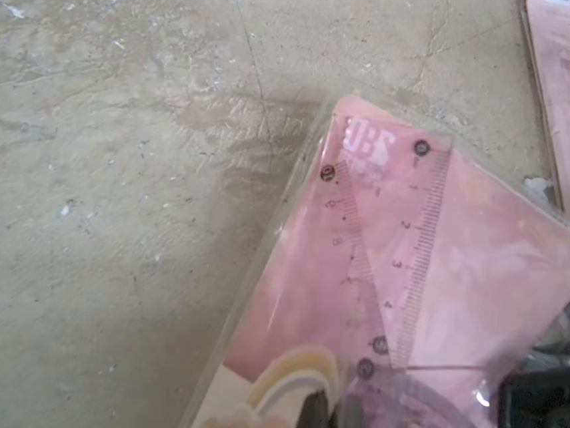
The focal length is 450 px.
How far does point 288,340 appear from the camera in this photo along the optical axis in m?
0.118

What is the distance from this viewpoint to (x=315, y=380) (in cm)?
11.2

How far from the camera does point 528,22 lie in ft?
0.718

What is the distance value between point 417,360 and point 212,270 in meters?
0.072

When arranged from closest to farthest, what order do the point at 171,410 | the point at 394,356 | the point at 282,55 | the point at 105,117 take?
the point at 394,356
the point at 171,410
the point at 105,117
the point at 282,55

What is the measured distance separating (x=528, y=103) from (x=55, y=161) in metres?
0.205

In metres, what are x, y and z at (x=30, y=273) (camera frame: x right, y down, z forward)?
(-0.075, 0.016, 0.145)

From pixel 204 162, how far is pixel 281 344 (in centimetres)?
7.3

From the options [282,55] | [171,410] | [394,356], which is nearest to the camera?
[394,356]

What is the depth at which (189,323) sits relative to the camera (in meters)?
0.149

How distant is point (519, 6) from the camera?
0.226 metres

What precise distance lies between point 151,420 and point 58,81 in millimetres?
109

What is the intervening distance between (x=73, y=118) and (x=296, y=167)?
78 mm

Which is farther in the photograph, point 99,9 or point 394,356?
point 99,9

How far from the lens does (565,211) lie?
0.186 metres

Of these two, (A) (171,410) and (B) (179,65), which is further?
(B) (179,65)

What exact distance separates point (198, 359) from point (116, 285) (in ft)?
0.109

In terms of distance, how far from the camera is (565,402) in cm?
11.2

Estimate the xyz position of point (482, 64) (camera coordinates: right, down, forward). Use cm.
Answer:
(9.8, -6.9, 20.8)

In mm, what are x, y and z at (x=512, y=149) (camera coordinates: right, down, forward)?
(106, -28, 196)

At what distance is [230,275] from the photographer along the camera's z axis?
156 mm

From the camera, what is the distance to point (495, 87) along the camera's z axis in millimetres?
205
